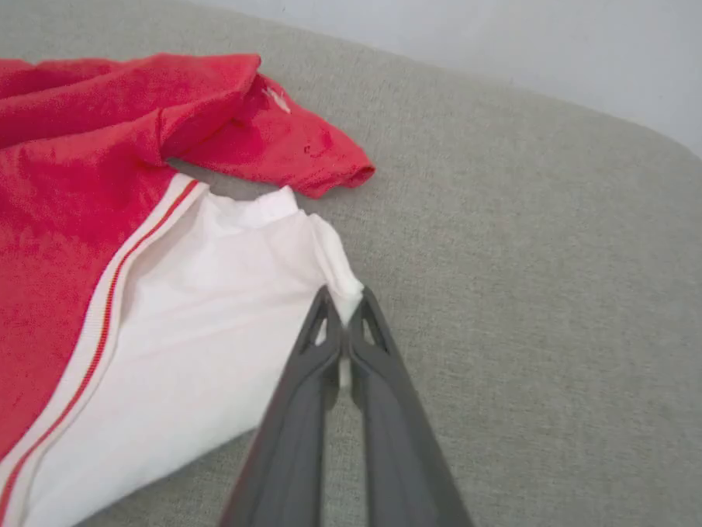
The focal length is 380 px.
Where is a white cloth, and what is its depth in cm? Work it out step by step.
Pixel: (221, 285)
Opposite edges: (120, 326), (243, 431)
Span in the image = √((243 − 120)² + (431 − 326)²) = 162 px
Real span ≈ 7.0 cm
Depth = focal length × real span / span in the image = 380 × 7.0 / 162 = 16.4 cm
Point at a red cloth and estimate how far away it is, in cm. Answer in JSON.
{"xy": [11, 175], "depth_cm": 17.0}
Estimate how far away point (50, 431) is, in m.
0.141
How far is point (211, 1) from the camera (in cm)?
42.4
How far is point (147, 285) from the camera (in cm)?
17.0
